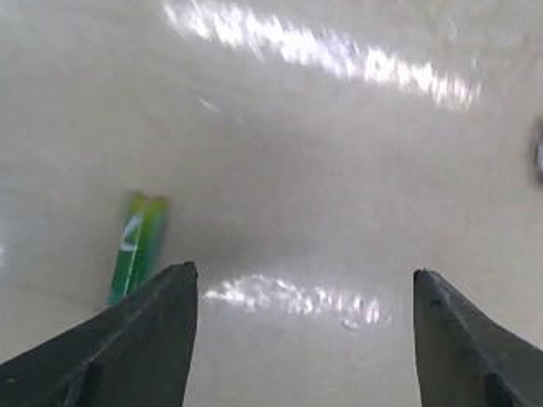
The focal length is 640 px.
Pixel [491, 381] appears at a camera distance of 8.3 cm.
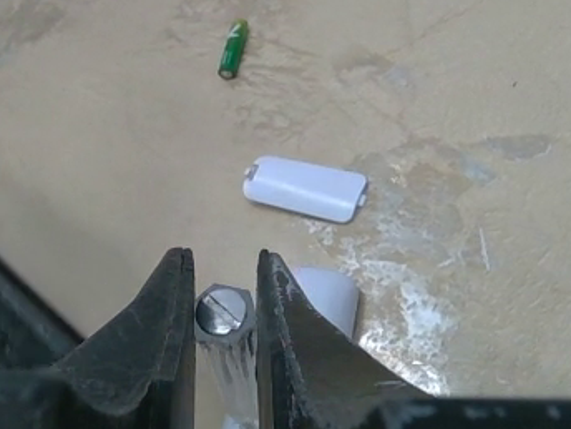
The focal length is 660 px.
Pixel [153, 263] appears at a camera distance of 33.9 cm.
